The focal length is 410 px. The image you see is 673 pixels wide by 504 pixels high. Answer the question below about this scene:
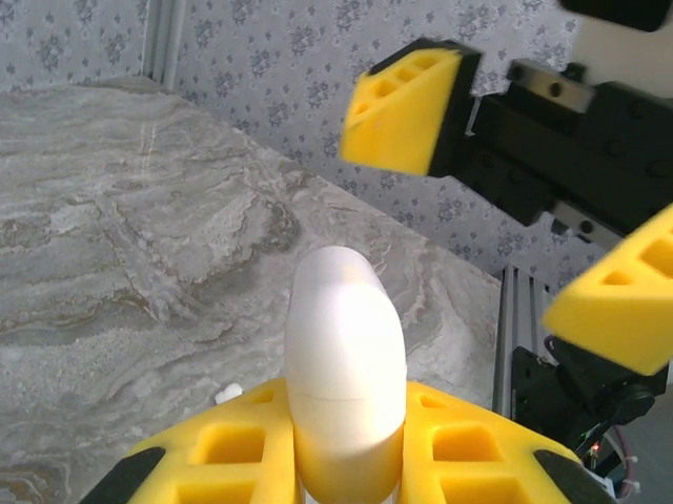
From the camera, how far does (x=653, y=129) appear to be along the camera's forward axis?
0.460 feet

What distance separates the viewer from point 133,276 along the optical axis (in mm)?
385

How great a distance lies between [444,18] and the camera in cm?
58.5

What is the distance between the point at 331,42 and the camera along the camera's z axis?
2.138 feet

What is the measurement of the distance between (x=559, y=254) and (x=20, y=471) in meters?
0.71

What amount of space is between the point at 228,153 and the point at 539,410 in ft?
1.74

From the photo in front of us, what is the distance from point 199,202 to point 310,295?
0.47 meters

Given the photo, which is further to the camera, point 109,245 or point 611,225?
point 109,245

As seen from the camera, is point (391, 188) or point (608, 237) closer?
point (608, 237)

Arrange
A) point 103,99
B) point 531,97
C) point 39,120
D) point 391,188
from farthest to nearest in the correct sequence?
point 391,188, point 103,99, point 39,120, point 531,97

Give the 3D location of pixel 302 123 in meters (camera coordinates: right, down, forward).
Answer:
(-0.069, -0.229, 0.728)

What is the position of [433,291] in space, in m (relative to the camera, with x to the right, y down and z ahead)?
(0.125, 0.053, 0.560)

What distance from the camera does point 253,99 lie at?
74.1cm

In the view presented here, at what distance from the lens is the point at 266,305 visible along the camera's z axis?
16.69 inches

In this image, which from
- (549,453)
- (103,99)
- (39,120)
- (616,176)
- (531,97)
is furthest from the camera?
(103,99)

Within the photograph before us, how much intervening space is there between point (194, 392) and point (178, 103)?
533 mm

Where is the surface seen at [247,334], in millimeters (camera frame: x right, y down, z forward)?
(-88, 77, 386)

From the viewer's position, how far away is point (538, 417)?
42.2cm

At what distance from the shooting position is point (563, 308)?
0.10 meters

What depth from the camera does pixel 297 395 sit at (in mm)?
68

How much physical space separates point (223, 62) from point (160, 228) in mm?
421

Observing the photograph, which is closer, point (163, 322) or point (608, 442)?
point (163, 322)

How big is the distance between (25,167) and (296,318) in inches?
19.83
